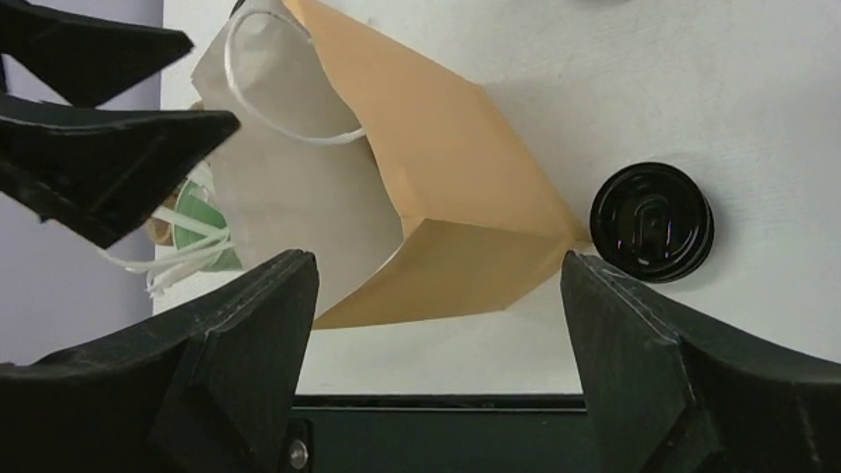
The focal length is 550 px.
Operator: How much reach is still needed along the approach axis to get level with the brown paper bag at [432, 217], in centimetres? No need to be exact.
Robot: approximately 8cm
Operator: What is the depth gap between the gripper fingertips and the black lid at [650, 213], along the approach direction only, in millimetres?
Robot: approximately 160mm
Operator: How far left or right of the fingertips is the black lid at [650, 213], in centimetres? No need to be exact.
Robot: right: 16cm
